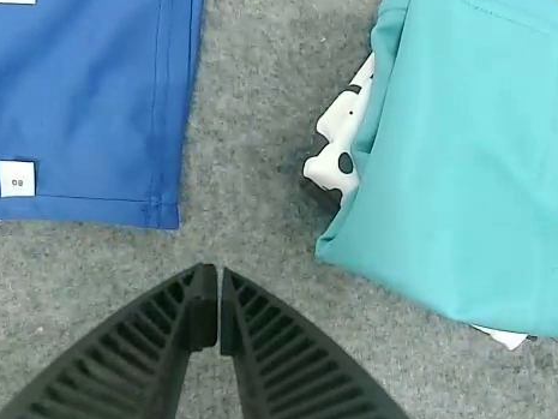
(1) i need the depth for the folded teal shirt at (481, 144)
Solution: 254 mm
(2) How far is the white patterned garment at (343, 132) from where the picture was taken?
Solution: 257 mm
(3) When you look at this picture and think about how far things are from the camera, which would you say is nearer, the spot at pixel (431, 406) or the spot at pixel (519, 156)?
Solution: the spot at pixel (519, 156)
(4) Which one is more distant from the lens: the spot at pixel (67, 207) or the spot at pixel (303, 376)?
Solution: the spot at pixel (67, 207)
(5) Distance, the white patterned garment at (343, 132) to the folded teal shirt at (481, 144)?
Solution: 63 mm
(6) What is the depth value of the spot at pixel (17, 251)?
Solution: 244 mm
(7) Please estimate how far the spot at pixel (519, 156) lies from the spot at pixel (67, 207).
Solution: 210 mm
